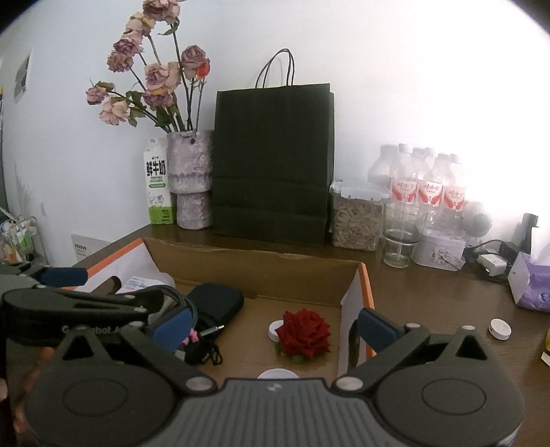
Tell me the distance from the viewpoint to the point at (x=241, y=285). Use inches. Digits only.
14.0

What depth does the camera see the point at (x=101, y=75) at? Use inches. Digits only.
24.8

the camera and the point at (x=332, y=188) more than 30 inches apart? Return a boolean.
False

